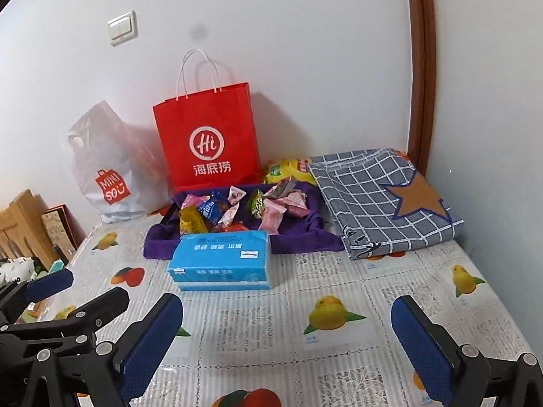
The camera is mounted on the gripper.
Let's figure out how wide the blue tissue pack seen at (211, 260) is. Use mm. 92
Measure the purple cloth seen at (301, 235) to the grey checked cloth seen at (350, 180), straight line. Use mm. 239
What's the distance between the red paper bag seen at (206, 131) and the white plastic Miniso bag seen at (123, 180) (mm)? 246
